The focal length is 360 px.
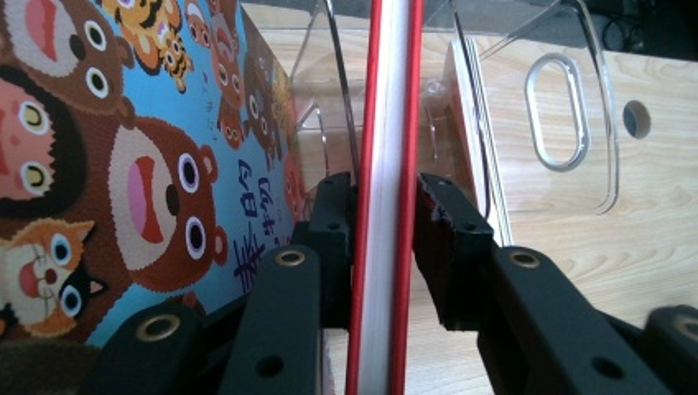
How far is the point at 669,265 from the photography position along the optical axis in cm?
44.0

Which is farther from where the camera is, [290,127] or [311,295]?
[290,127]

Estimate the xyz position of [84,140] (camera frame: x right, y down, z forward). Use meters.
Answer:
(-0.048, -0.010, 0.065)

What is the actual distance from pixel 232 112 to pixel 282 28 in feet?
0.645

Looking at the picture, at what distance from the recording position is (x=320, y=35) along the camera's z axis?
21.0 cm

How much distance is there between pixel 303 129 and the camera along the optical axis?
30.7 centimetres

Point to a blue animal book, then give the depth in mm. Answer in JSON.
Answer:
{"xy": [140, 165], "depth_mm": 81}

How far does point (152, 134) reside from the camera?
0.087m

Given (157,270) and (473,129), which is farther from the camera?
(473,129)

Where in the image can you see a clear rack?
(568, 106)

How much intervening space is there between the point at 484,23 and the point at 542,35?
0.043 metres

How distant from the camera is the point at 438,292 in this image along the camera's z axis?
0.282ft

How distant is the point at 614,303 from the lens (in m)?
0.405

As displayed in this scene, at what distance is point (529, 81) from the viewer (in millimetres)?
265

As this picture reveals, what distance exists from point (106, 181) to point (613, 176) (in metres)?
0.256

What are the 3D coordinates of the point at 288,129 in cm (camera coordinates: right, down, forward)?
(-4.3, -4.9, 25.7)

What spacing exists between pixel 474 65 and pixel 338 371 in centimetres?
25.7

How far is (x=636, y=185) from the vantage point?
433 mm

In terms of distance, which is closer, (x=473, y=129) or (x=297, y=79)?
(x=473, y=129)
